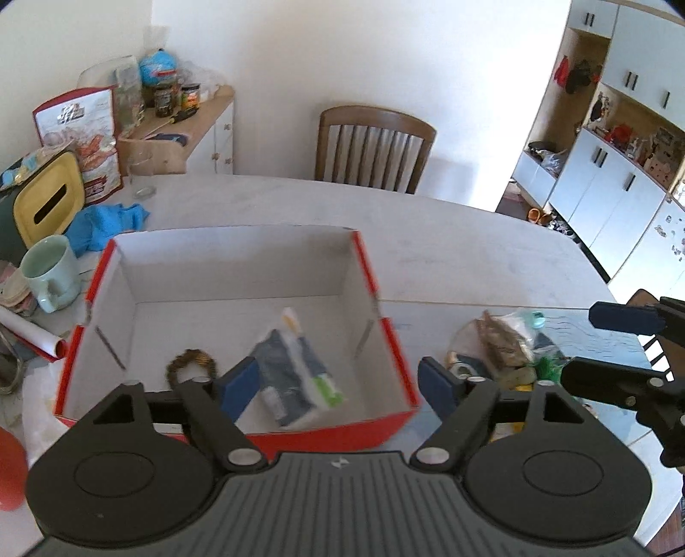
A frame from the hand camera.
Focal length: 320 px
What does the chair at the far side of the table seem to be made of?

It seems to be made of wood.

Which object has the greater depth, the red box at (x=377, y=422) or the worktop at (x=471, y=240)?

worktop

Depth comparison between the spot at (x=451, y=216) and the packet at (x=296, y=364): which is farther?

spot at (x=451, y=216)

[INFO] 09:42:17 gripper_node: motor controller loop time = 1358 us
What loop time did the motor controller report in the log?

The log reports a loop time of 1358 us.

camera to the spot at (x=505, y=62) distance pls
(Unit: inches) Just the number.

37.7

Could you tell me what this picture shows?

A black gripper is in front of a cluttered pale table holding an open white and red box with a packet and a brown ring-shaped item inside, with a chair and white cabinets in the background.

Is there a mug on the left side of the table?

Yes, there is a pale green mug on the left.

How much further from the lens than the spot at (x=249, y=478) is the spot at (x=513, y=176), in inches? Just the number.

110.7

